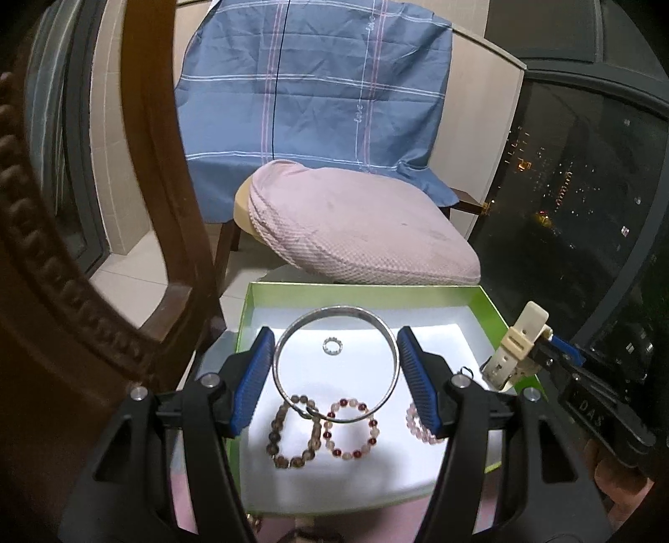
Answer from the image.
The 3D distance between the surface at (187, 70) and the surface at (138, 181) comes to 79 cm.
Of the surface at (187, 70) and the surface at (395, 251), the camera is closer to the surface at (395, 251).
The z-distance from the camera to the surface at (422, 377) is 8 cm.
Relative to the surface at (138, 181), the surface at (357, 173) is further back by 43 cm.
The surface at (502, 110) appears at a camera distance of 74 cm.
